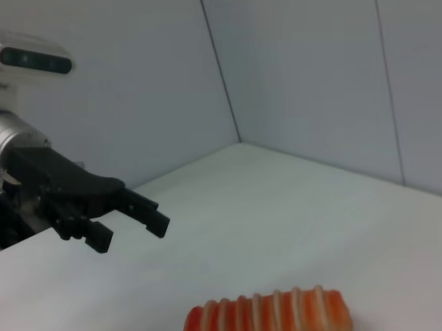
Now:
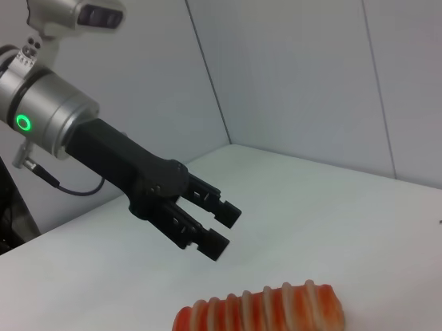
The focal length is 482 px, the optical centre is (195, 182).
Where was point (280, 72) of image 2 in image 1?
[293, 75]
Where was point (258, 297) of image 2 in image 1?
[268, 299]
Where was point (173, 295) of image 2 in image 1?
[183, 293]
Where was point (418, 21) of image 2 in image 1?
[433, 33]
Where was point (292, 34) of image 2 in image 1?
[306, 38]
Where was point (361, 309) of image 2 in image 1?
[368, 314]
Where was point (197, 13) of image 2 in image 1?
[212, 12]
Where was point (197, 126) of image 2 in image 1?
[208, 123]
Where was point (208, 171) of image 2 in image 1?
[217, 168]
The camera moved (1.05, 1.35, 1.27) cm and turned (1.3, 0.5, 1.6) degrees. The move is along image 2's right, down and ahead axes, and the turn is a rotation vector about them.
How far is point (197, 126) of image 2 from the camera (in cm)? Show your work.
Same point in image 1: (208, 123)
Lens distortion: small
Without the rotation = (208, 123) rotated by (-1.3, -0.5, -1.6) degrees = (202, 134)
Parallax in y = 134 - 126 = 8 px, too small to triangulate
Depth by eye ~ 94.5 cm
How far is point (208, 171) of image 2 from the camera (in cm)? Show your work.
Same point in image 1: (217, 168)
Lens distortion: small
Without the rotation = (217, 168) rotated by (-1.3, -0.5, -1.6) degrees = (213, 178)
Parallax in y = 178 - 171 = 7 px, too small to triangulate
Depth by eye ~ 87.3 cm
